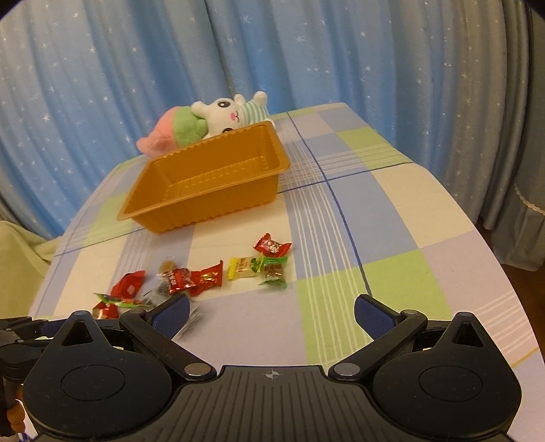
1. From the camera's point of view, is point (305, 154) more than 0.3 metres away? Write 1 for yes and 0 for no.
1
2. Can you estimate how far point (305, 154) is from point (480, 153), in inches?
Best guess: 39 inches.
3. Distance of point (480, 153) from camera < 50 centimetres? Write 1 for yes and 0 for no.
0
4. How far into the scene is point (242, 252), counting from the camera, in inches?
Estimated at 13 inches.
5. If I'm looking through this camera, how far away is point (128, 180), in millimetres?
Roughly 629 millimetres.
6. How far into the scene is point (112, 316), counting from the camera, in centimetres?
The depth is 26 centimetres.
